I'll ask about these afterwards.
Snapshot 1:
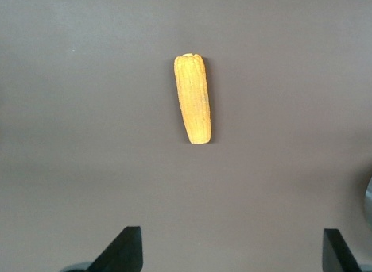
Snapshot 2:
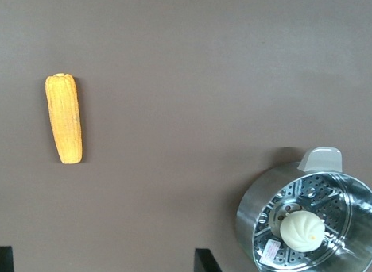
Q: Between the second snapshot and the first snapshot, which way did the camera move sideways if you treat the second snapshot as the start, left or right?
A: Left.
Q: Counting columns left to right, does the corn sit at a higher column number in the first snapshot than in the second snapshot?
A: Yes.
